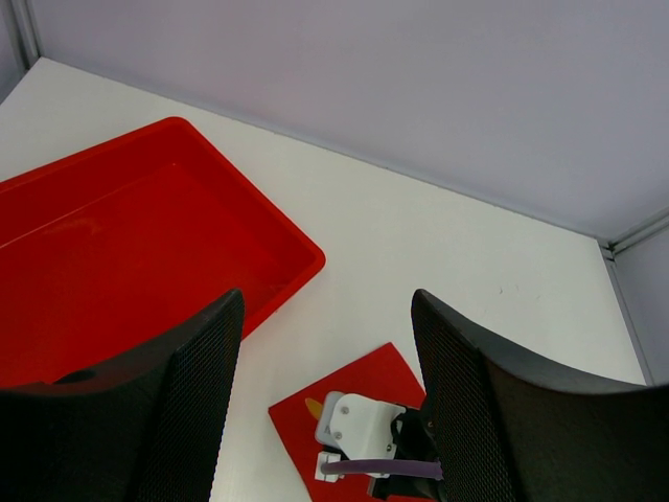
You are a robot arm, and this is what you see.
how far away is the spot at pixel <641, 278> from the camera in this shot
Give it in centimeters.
88.7 centimeters

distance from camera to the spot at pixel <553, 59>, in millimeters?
594 millimeters

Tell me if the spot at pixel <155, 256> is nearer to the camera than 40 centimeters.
nope

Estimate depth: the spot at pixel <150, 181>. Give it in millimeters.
574 millimeters

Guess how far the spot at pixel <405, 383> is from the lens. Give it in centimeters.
55.7 centimeters

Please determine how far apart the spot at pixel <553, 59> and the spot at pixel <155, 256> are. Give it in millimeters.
625 millimeters

